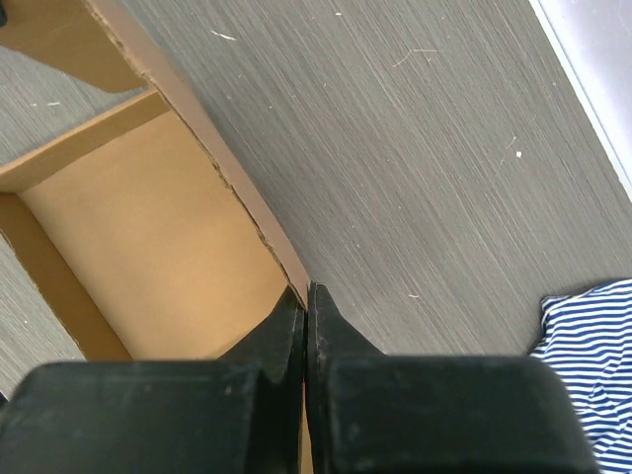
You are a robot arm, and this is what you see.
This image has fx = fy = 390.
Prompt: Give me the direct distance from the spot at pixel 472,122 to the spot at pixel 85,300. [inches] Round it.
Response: about 18 inches

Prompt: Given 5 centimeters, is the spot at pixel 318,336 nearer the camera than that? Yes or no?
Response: no

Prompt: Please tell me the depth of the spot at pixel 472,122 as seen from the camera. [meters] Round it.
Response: about 0.44 meters

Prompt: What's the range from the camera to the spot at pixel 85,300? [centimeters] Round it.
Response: about 37 centimeters

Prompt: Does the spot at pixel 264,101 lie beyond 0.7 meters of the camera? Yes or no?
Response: no

